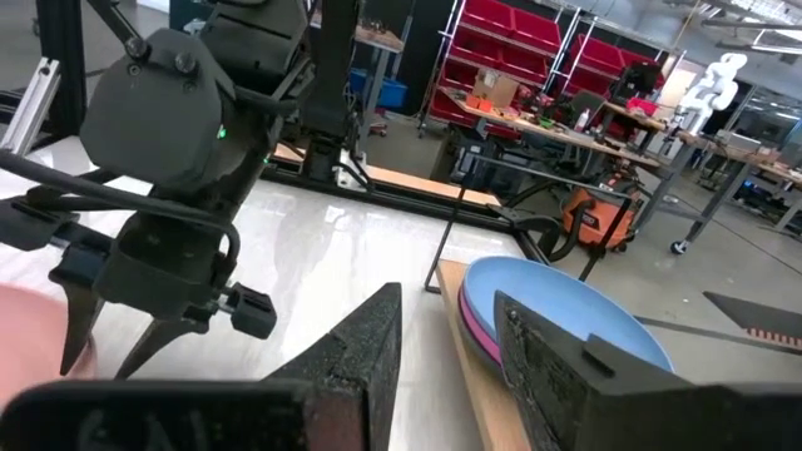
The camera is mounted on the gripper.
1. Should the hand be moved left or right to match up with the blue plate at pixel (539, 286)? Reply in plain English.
The blue plate at pixel (539, 286) lies to the gripper's right.
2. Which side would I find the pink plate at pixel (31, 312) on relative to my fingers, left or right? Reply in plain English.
Horizontally, the pink plate at pixel (31, 312) is offset from the gripper to the left.
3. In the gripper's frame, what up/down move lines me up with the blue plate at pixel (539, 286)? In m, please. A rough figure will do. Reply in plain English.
The up/down move of the end effector in its own frame that lines it up with the blue plate at pixel (539, 286) is 0.15 m down.
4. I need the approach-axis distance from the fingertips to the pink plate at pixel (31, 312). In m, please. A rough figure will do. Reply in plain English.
The forward offset of the pink plate at pixel (31, 312) from the gripper's fingertips along the gripper's pointing direction is 0.15 m.
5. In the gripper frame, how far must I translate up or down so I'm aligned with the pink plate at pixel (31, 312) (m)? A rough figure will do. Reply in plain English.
In the eye-in-hand camera, the up/down gap between the gripper's aim and the pink plate at pixel (31, 312) is 0.10 m down.
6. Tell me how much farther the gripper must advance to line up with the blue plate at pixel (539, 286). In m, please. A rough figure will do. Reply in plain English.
The forward offset of the blue plate at pixel (539, 286) from the gripper's fingertips along the gripper's pointing direction is 0.28 m.
